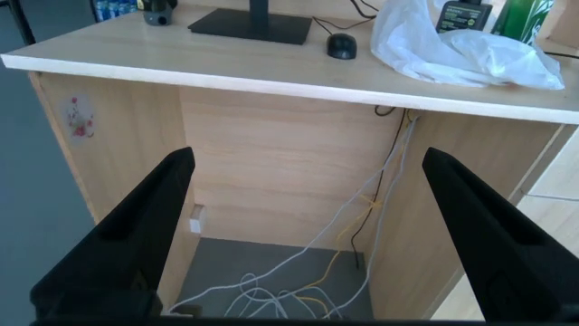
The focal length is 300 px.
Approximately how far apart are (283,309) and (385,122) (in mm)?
750

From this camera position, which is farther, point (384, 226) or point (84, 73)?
point (384, 226)

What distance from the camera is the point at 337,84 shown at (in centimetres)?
40.5

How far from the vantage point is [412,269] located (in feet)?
2.705

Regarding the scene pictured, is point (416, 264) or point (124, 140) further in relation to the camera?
point (416, 264)

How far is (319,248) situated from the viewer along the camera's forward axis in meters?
1.252

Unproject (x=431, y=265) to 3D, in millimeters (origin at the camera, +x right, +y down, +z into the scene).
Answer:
(364, 238, 731)

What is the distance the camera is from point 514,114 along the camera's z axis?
404 millimetres

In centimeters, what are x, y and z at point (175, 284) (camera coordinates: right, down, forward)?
(-38.8, 40.5, 104.5)

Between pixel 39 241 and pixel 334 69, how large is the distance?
139.7cm

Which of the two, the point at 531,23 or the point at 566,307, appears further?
the point at 531,23

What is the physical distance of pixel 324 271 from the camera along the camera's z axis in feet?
3.901

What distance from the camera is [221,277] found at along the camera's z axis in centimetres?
115.1

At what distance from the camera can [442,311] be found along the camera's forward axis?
705mm

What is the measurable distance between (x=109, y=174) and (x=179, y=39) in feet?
1.093

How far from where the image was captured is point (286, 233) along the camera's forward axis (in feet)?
4.065

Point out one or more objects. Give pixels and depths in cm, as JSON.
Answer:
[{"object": "bag", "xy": [470, 50], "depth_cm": 38.7}]

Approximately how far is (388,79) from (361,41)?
0.628 feet
